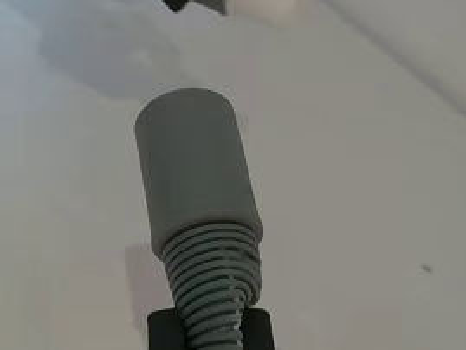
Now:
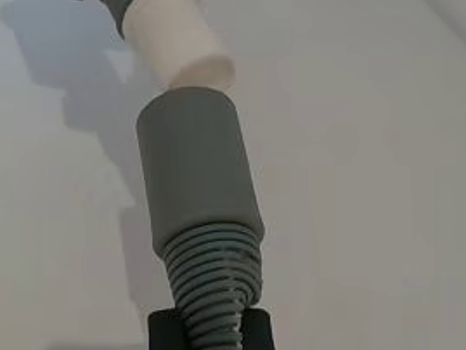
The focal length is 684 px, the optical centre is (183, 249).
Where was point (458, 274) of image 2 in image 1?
[373, 254]
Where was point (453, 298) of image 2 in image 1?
[370, 278]
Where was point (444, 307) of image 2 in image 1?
[362, 287]
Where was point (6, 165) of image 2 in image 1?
out of view
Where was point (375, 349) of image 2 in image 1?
[298, 336]
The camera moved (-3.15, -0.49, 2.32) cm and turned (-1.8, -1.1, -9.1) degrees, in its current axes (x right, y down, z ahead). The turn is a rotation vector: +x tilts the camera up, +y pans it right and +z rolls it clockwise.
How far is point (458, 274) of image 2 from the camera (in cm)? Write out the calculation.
Same point in image 1: (373, 254)
Lens distortion: small
Without the rotation = (373, 254) rotated by (1.8, 1.1, 9.1) degrees = (386, 264)
Shift in x = 386 − 458 = -72 px
Pixels from centre = 386 − 183 = 203 px
Depth = (focal length × move right − pixels from centre × move ahead) ÷ shift = (684 × (-3.15) − 203 × 2.32) ÷ (-72) = (-2154.6 − 470.96) ÷ (-72) = -2625.56 ÷ (-72) = 36.5 cm
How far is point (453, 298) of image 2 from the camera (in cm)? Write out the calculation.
Same point in image 1: (370, 278)
Lens distortion: small
Without the rotation = (370, 278) rotated by (1.8, 1.1, 9.1) degrees = (379, 287)
Shift in x = 379 − 453 = -74 px
Pixels from centre = 379 − 183 = 196 px
Depth = (focal length × move right − pixels from centre × move ahead) ÷ shift = (684 × (-3.15) − 196 × 2.32) ÷ (-74) = (-2154.6 − 454.72) ÷ (-74) = -2609.32 ÷ (-74) = 35.3 cm
